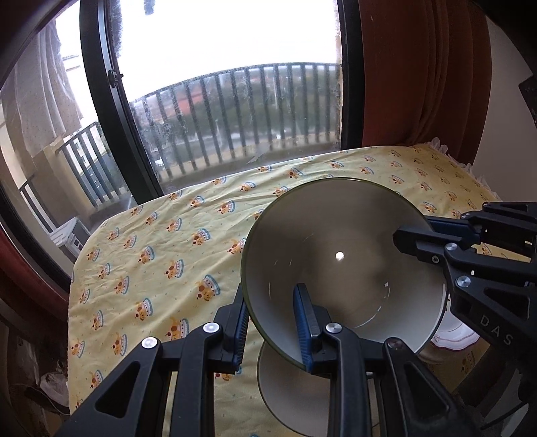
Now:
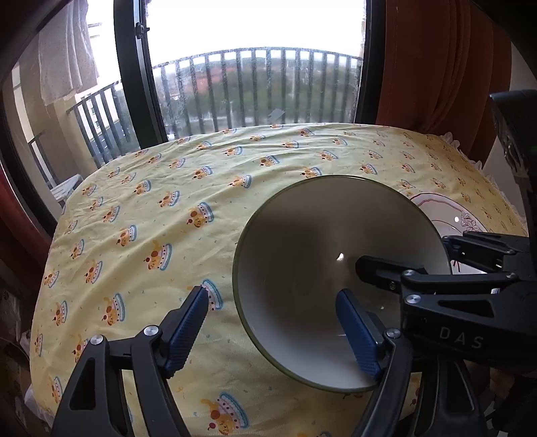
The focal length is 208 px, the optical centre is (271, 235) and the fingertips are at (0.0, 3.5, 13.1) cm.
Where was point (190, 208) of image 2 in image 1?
[197, 282]
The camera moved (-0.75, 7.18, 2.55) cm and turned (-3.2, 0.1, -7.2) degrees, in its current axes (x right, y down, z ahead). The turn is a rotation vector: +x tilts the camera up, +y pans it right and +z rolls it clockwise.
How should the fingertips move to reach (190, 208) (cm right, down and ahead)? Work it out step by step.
Match in image 1: (197, 282)
Lens distortion: too large to triangulate
Depth by eye ~ 25.1 cm
Right of the camera ~ -10.3 cm
Down from the camera ~ -3.4 cm
Offset = (right, down, depth) - fingertips = (-10.3, -3.4, 25.1) - (0.0, 3.5, 13.1) = (-10.3, -6.9, 12.0) cm
Between the fingers? no
